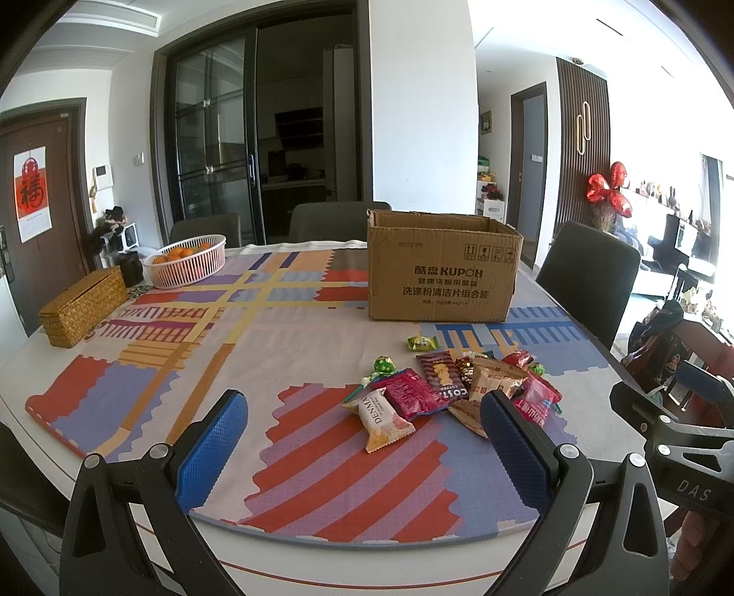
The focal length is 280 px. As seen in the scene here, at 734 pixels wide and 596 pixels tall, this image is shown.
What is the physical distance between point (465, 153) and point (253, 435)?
1.620m

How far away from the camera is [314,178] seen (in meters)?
3.271

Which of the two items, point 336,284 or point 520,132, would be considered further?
point 520,132

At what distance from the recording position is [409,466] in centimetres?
22.6

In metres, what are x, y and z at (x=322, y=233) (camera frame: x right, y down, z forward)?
(-0.143, -0.273, 0.951)

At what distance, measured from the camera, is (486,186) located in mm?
3375

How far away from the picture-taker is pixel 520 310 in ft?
1.532

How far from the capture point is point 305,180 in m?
3.218

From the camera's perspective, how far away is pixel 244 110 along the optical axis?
131.3 cm

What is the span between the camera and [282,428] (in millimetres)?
267

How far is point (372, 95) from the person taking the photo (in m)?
1.183

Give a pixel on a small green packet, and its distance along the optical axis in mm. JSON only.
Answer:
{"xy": [421, 342], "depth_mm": 372}

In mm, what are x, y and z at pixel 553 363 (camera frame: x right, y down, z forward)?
(272, 74, 333)

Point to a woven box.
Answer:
(82,307)

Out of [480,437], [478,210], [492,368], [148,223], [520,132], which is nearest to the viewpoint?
[480,437]

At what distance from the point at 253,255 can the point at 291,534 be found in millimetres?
760

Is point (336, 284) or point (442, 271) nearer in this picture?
point (442, 271)

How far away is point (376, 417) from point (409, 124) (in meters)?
1.518

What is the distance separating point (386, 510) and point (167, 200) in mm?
2221

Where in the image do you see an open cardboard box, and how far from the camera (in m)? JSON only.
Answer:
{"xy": [442, 270], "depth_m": 0.391}
